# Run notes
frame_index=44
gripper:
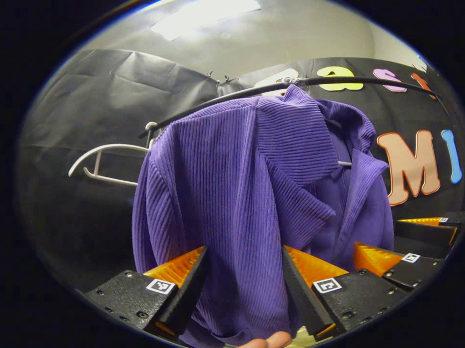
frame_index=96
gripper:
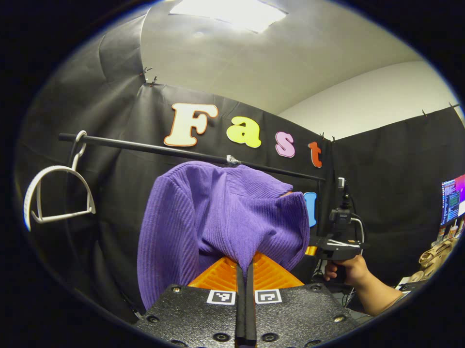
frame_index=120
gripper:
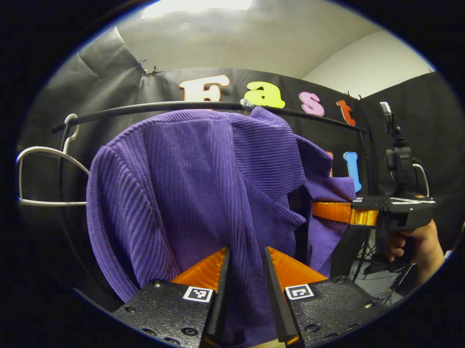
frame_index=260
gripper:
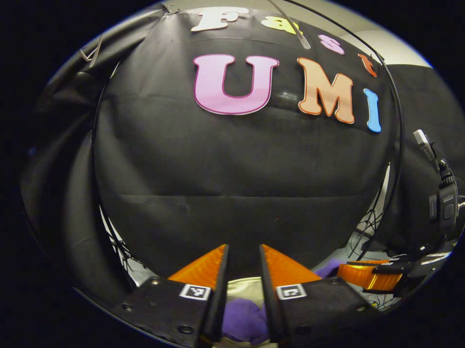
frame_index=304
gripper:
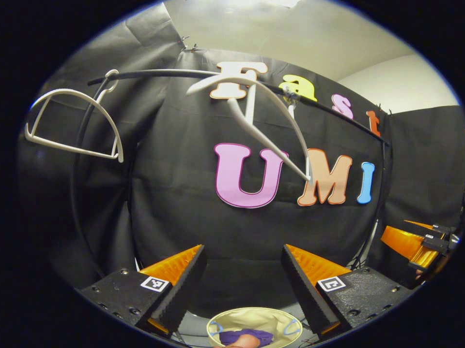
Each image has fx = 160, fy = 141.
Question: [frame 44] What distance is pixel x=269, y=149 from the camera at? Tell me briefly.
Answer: Approximately 6.0 in.

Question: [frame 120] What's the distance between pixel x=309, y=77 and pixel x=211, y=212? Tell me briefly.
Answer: roughly 105.1 in

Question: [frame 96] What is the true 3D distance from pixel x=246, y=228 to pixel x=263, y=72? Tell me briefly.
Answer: Looks like 89.8 in.

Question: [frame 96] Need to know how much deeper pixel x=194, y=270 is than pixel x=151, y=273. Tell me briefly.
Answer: Roughly 0.9 in farther from the camera.

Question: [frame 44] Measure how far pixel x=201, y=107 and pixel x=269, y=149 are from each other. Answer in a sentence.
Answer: That's roughly 8.8 in.

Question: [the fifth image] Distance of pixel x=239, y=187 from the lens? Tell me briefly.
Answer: 23.6 in from the camera.

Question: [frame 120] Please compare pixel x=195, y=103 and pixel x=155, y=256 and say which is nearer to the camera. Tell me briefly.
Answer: Closer: pixel x=155, y=256

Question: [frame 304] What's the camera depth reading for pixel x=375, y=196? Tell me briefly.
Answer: Approximately 26.0 in.

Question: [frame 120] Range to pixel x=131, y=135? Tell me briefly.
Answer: 3.9 in or so.

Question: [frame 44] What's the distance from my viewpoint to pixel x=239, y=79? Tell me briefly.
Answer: About 33.5 in from the camera.

